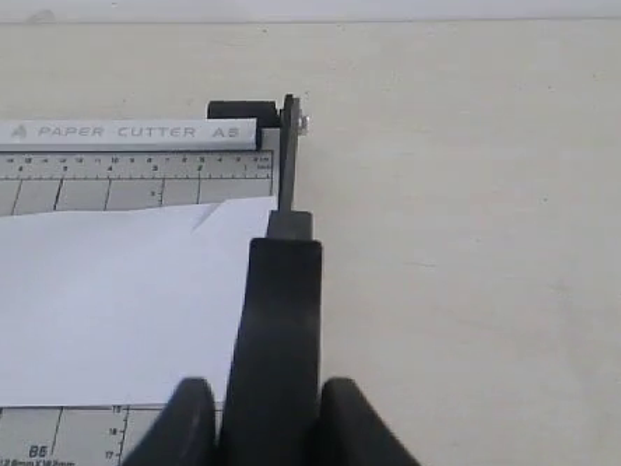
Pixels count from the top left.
Between the surface at column 98, row 116 and the surface at column 66, row 385, which is at greater depth?
=> The surface at column 98, row 116
How much extra distance from the camera does the surface at column 518, row 67 have compared with the surface at column 259, row 118?
=> 7.0 cm
Give the depth of the surface at column 403, row 253 relative to the camera.
=> 40.1 cm
What is the Euclidean distance between the surface at column 259, row 118 and the surface at column 98, row 116?
=> 12.7 cm
If I'm looking through this camera, how far away is the surface at column 393, row 136?
=> 45.4 cm
